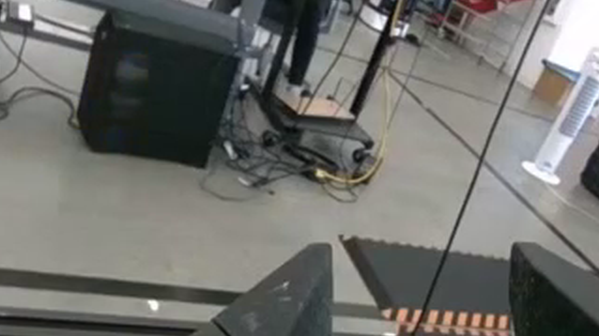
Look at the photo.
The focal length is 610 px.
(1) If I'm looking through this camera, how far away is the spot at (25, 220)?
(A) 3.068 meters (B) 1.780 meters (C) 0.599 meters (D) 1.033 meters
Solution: B
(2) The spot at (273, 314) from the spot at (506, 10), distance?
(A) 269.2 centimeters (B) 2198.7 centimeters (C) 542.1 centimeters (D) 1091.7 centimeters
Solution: C
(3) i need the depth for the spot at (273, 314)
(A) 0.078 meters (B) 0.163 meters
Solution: A
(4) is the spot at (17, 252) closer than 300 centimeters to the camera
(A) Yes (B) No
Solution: A
